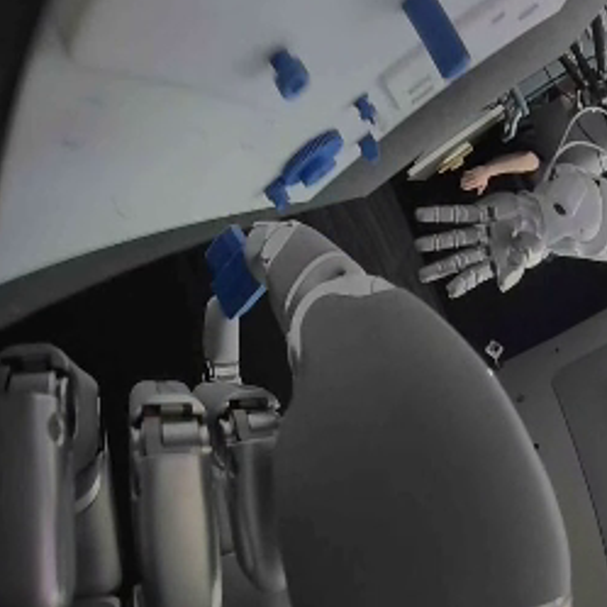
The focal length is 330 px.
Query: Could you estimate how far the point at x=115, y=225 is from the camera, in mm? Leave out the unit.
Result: 170
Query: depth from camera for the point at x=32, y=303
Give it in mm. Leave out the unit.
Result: 164
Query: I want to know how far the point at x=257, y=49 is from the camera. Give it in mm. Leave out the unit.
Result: 108
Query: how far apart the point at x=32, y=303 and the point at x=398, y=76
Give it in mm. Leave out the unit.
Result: 280
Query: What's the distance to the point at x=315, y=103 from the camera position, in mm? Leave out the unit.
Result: 203
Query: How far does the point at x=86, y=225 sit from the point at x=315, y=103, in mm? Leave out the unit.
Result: 149
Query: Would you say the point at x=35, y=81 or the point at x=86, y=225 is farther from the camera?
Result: point at x=86, y=225
